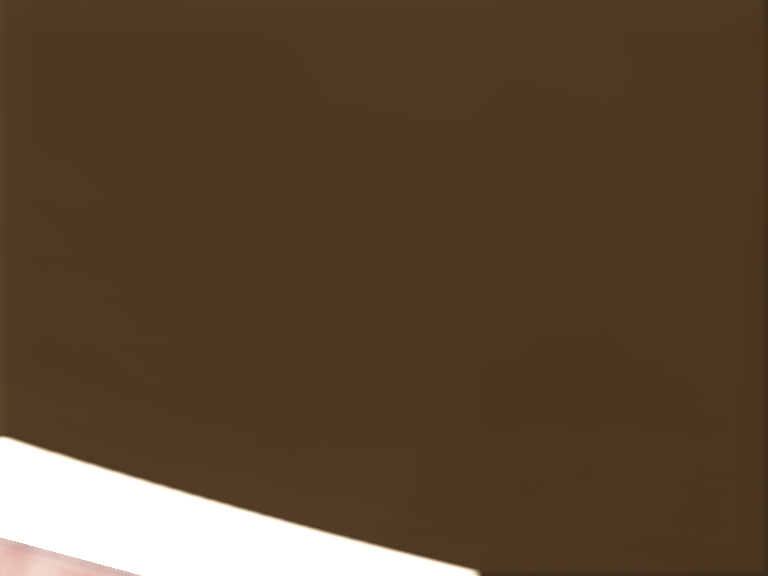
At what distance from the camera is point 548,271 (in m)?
0.117

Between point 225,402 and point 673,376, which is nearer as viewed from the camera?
point 673,376

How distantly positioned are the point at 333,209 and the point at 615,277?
4.9 cm

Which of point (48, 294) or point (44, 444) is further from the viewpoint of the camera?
point (44, 444)

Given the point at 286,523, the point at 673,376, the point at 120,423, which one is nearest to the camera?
the point at 673,376

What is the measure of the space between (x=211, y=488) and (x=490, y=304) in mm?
371

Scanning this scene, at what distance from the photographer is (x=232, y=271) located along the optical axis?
147 mm

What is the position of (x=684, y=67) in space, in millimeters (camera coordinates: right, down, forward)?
(33, -24, 74)

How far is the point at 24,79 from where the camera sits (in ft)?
0.343

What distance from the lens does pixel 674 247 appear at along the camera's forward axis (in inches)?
4.04

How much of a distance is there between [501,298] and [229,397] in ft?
0.457

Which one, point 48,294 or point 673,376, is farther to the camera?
point 48,294

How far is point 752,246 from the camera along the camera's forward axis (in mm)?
98

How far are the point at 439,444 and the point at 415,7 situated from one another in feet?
0.574

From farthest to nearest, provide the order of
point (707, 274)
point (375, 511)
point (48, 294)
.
point (375, 511) > point (48, 294) > point (707, 274)

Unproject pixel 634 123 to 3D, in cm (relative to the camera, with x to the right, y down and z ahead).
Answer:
(3.1, -2.0, 8.3)

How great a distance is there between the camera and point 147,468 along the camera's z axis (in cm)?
44.1

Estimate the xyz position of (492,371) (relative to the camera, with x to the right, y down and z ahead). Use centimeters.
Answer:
(2.6, 2.0, 16.2)

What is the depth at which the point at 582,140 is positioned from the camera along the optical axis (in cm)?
8.8

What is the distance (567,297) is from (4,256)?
13.9 centimetres

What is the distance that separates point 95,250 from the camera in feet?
0.508

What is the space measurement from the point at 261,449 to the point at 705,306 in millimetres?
229

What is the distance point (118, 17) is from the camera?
0.088 metres
